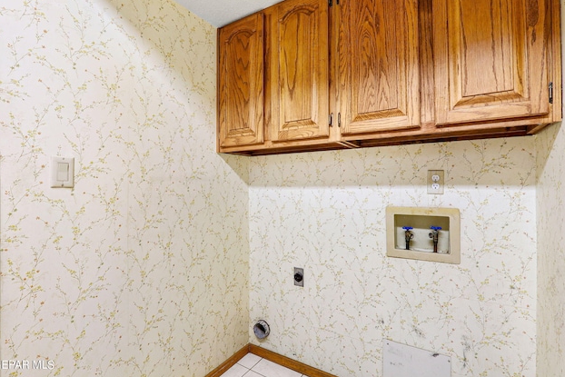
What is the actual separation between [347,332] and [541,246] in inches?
42.3

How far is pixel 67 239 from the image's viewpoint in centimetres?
103

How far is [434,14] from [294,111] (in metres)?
0.73

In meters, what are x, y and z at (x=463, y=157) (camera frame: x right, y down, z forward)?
(0.92, -0.16, 1.33)

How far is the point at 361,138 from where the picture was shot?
129cm

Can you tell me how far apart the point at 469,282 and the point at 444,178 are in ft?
1.74

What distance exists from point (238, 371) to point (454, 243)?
156cm

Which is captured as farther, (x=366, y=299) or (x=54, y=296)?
(x=366, y=299)

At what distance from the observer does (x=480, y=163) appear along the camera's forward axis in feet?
4.25

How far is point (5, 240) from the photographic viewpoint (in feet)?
2.88

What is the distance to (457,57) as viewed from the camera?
1058mm

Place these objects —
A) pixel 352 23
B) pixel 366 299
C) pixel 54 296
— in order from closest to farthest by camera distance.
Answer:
pixel 54 296 < pixel 352 23 < pixel 366 299

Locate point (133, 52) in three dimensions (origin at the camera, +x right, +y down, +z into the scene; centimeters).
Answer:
(-72, -65, 125)

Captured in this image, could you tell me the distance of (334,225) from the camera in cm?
167

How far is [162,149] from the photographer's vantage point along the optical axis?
1383 mm

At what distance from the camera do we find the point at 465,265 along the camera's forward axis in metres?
1.32

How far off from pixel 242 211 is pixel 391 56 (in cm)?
133

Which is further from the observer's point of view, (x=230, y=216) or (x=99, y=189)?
(x=230, y=216)

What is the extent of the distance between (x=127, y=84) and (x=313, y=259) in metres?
1.43

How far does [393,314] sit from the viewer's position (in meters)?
1.48

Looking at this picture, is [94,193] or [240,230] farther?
[240,230]

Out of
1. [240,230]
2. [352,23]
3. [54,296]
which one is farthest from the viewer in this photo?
[240,230]

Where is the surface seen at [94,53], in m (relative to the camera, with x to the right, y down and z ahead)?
(-0.80, -0.57, 1.11)
